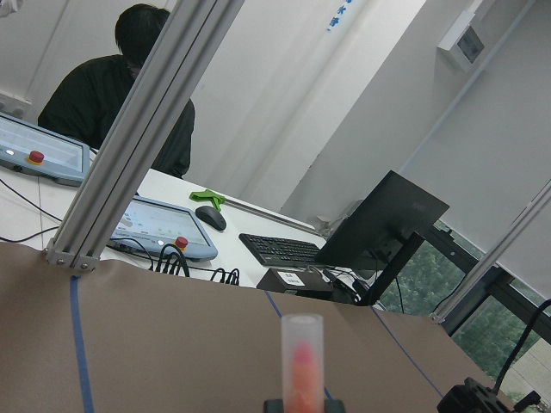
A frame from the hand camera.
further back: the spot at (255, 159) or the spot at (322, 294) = spot at (255, 159)
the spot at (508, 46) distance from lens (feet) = 8.2
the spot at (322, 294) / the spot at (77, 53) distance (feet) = 6.1
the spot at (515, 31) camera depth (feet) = 8.2
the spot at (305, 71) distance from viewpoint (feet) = 8.5
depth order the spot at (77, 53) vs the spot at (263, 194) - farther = spot at (263, 194)
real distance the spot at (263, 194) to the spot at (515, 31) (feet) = 6.2
